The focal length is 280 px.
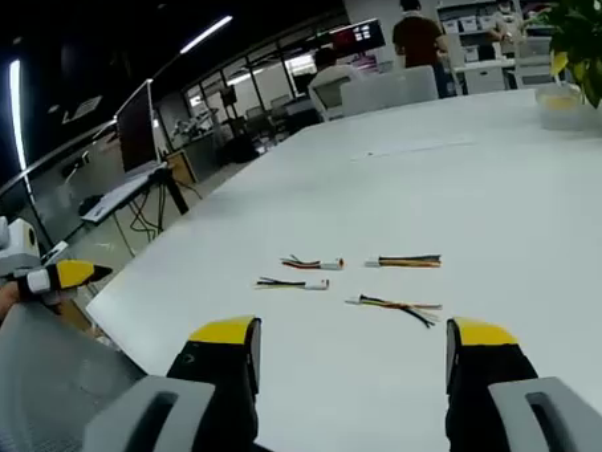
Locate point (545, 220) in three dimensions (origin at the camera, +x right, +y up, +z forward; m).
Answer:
(0.271, -0.001, 0.227)

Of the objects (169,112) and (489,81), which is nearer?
(489,81)

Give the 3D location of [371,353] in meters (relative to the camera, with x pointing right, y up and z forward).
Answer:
(0.054, -0.106, 0.209)

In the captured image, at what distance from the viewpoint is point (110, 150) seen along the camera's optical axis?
4809 mm

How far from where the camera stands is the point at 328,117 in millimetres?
2545

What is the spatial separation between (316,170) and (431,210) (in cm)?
36.0

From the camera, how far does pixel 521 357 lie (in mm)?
63

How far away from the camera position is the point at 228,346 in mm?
89

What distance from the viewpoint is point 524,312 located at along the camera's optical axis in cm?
16.7

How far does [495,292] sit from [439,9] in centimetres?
543.4

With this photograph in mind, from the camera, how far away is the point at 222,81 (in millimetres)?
5362

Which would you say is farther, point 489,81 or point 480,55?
point 480,55

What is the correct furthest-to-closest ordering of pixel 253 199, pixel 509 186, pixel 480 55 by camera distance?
1. pixel 480 55
2. pixel 253 199
3. pixel 509 186

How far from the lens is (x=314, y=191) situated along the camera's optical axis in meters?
0.545

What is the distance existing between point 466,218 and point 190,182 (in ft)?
17.593

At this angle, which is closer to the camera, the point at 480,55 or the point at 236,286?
the point at 236,286

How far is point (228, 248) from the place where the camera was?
47.1cm

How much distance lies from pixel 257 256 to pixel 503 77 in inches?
115.15

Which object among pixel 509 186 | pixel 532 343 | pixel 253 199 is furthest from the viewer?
pixel 253 199

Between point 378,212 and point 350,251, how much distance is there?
0.088 m

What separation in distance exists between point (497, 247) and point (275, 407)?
26.1 centimetres

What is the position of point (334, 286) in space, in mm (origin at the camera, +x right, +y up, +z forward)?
(35, -66, 295)

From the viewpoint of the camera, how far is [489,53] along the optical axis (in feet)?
10.886
